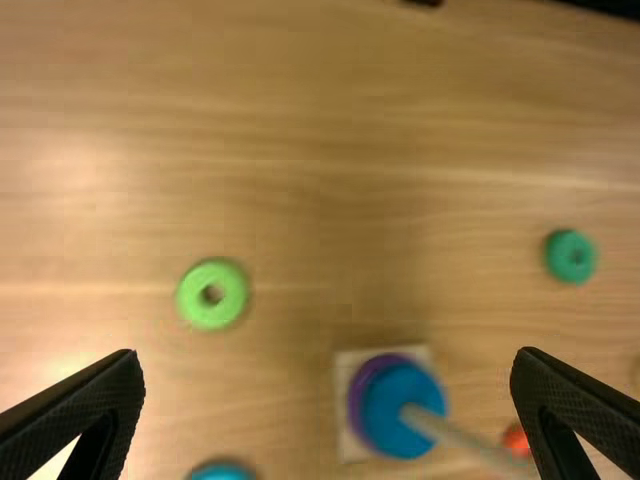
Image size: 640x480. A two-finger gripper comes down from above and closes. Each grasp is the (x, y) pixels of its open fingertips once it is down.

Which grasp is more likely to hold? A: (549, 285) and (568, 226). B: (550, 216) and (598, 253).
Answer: A

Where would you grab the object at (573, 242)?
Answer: [[556, 223], [571, 293]]

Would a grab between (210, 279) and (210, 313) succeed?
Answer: No

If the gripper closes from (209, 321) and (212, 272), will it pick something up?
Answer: No

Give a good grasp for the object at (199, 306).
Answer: [[175, 267], [247, 324]]

